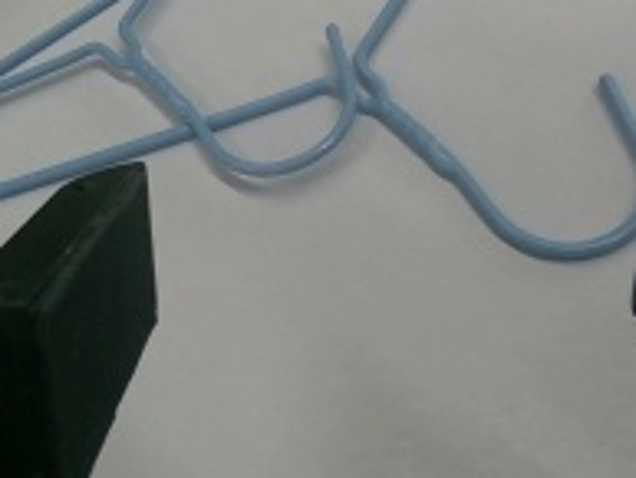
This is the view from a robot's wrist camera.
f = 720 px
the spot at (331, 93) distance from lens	23.0 cm.
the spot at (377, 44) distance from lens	23.6 cm.
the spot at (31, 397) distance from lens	6.9 cm.
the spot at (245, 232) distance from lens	21.2 cm.
